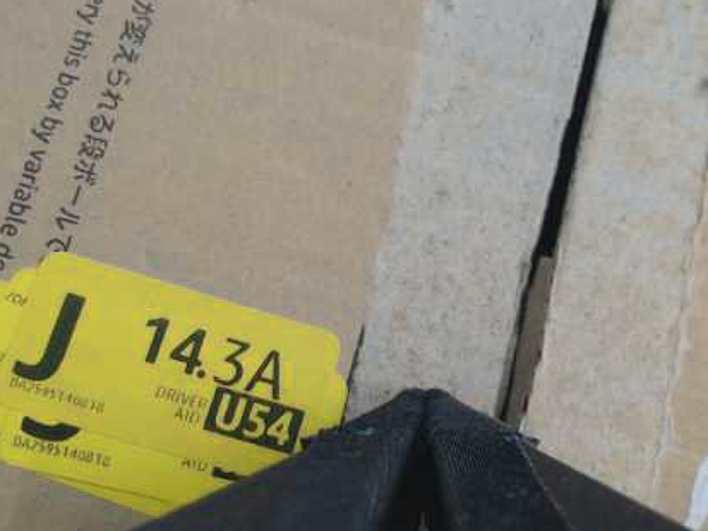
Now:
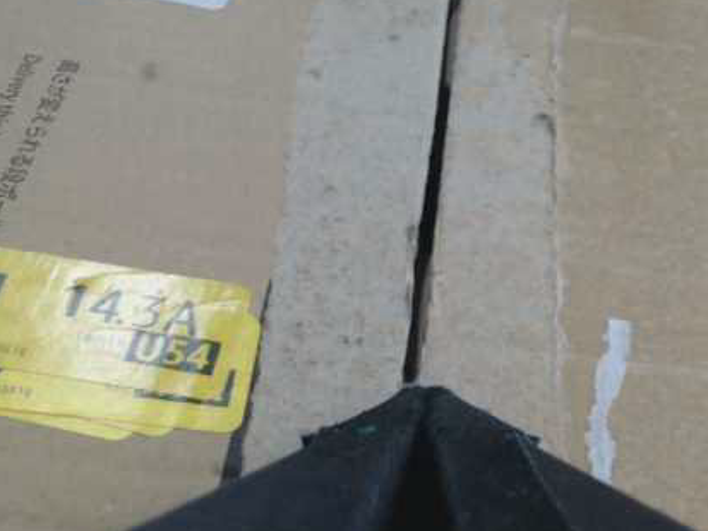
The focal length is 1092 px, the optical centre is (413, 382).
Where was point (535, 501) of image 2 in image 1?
on the gripper
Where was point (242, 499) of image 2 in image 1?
on the gripper
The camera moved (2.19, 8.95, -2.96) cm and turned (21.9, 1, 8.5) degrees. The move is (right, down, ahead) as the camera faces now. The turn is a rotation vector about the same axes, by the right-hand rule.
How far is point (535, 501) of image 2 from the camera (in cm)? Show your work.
In image 1: it moves with the camera, so can't triangulate
Depth ≈ 9.7 cm
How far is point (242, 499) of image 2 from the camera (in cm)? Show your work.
In image 1: it moves with the camera, so can't triangulate
Depth ≈ 9.8 cm
